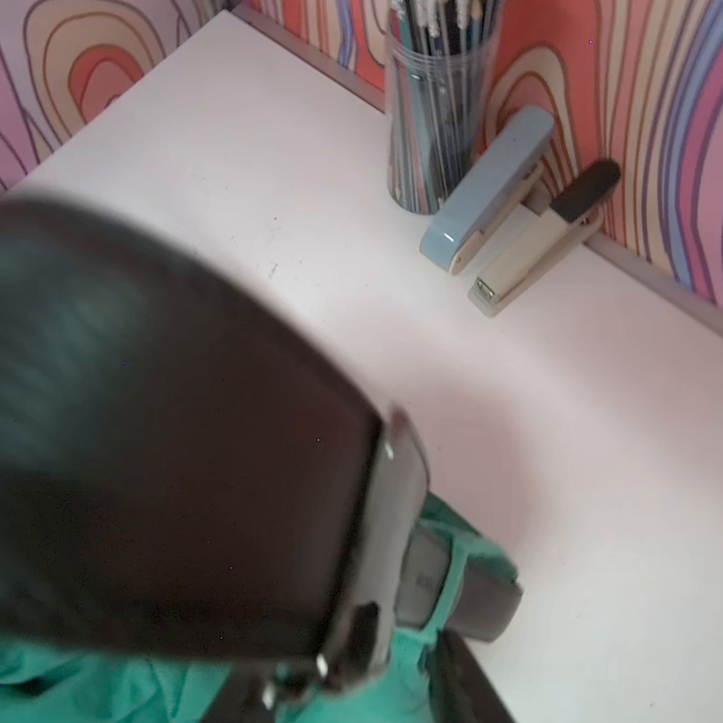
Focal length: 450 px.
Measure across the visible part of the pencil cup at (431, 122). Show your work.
True size ~ 7.9 cm
Edge pixels: (390, 121), (482, 124)
Size in pixels = sqrt((482 - 390)**2 + (124 - 121)**2) = 92 px
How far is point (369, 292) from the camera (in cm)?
43.8
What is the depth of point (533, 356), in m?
0.405
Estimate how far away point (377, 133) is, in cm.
49.7
